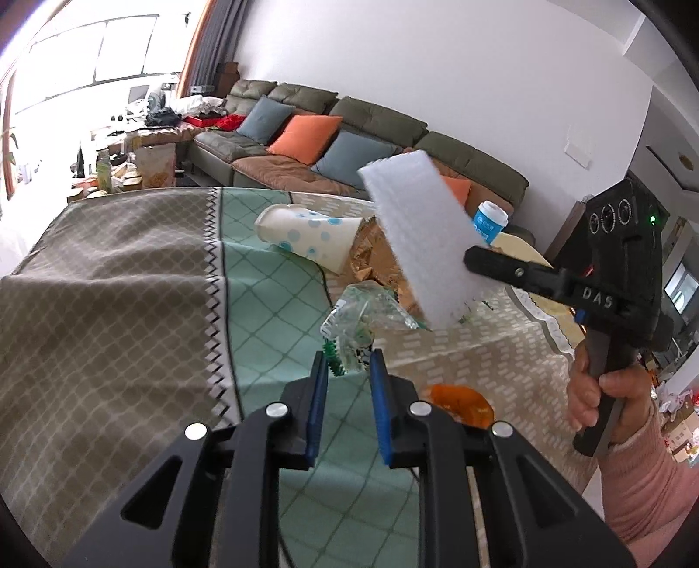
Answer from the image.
Q: Point (449, 129) or point (199, 179), which one's closer?
A: point (449, 129)
Q: What is the depth value of point (291, 68)? A rough figure will do. Don't use digits.
A: one hundred eighty-seven centimetres
Q: Estimate the distance from the camera to point (262, 172). A rough figure will do. Don't use digits.
A: one hundred twenty-eight centimetres
Q: What's the depth to point (306, 179)? A rough figure will do. Don't use digits.
A: one hundred thirty-four centimetres
Q: Which is the closer of the two, point (559, 377) or point (192, 119)?
A: point (559, 377)
Q: Roughly how far is point (291, 68) from point (199, 179) in the actual scene? A rough figure will do. Don't use digits.
A: one hundred forty centimetres
Q: Tell me the distance between point (559, 377) and point (192, 119). A rough figure will do. Don't use digits.
A: two hundred eighty-three centimetres
Q: What distance separates point (262, 172) from point (449, 129)? A rough figure will do. Don't use digits.
A: one hundred nineteen centimetres
